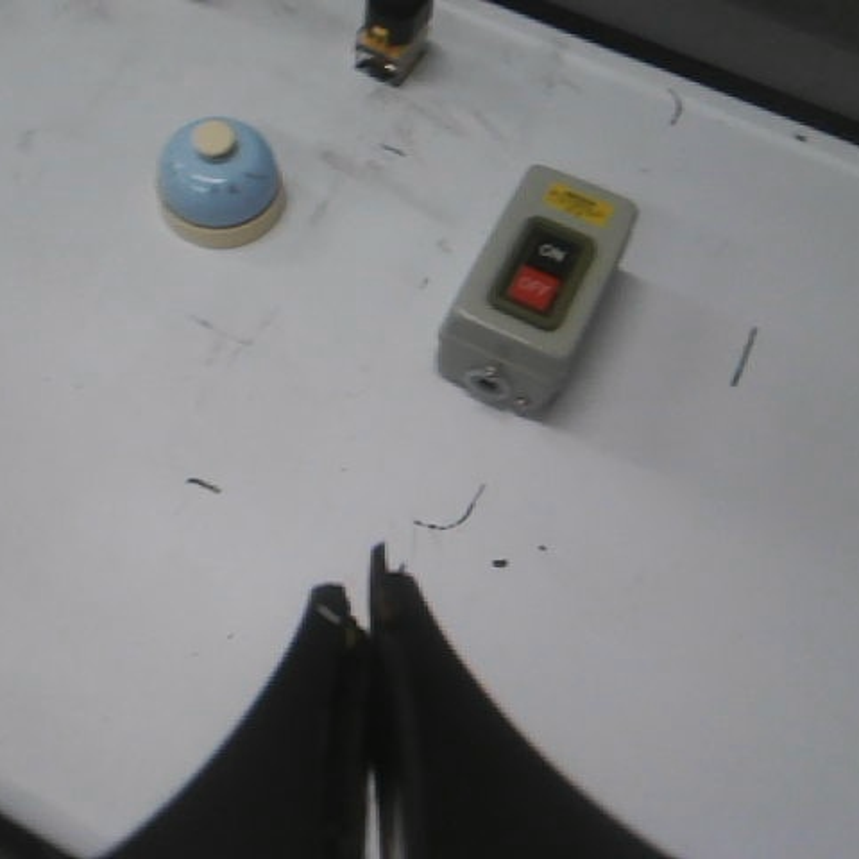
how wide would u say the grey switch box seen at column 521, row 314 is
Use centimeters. My estimate is 5.3 cm.
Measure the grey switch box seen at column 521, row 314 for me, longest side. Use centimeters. I make the grey switch box seen at column 521, row 314 about 11.0 cm.
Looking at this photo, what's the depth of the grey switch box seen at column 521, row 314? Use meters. That's 0.365 m.
